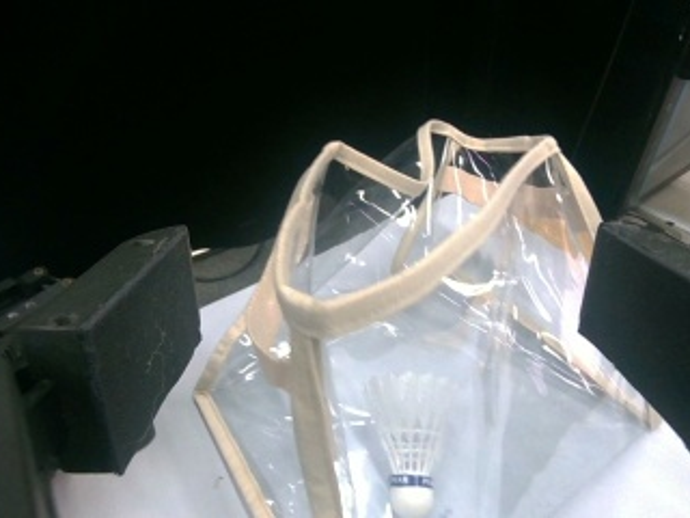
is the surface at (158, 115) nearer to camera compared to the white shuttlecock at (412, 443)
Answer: no
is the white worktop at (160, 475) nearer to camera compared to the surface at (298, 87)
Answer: yes
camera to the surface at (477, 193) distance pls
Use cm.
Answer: 40.9 cm
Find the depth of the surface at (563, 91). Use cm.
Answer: 128.7 cm
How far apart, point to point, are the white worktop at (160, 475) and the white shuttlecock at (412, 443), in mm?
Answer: 165 mm
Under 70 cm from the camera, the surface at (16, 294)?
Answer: yes
